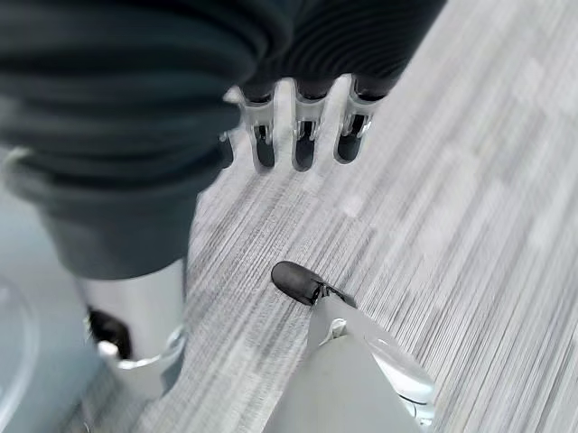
Report the depth value at the point at column 110, row 15. No need to be exact. Use a full sentence.

From the viewpoint of this photo, the point at column 110, row 15 is 4 cm away.

When you look at this photo, can you tell me which of the two, the point at column 124, row 288 or the point at column 191, row 416, is positioned farther away from the camera that took it? Use a full sentence.

Of the point at column 124, row 288 and the point at column 191, row 416, the more distant from the viewpoint is the point at column 191, row 416.

I want to know how far the point at column 421, row 244 is from the camera. No need to be exact. Use a full sentence.

The estimated depth of the point at column 421, row 244 from the camera is 61 cm.

